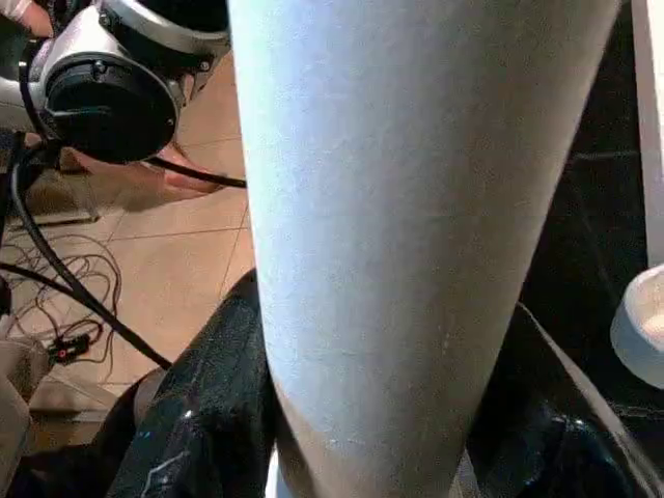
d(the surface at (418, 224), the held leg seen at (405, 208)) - 0.3 cm
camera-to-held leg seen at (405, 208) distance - 4.9 cm
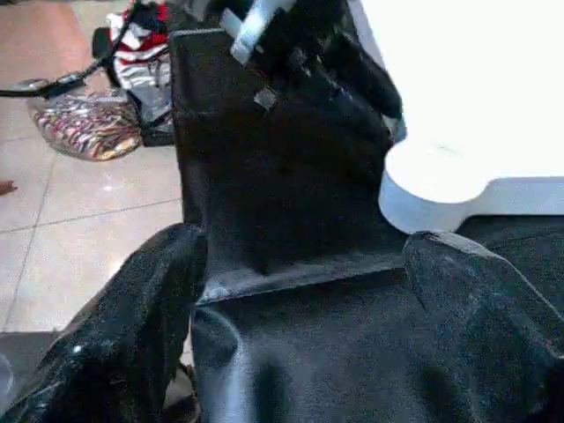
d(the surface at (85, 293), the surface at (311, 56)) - 96.8 cm
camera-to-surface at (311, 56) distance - 22.3 cm
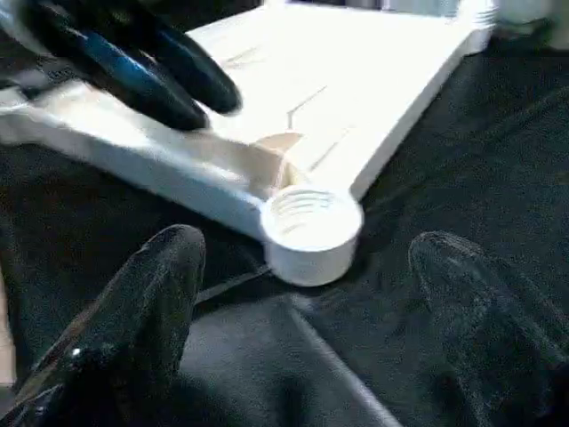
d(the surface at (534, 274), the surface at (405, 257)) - 8.2 cm
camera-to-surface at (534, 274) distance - 22.1 cm
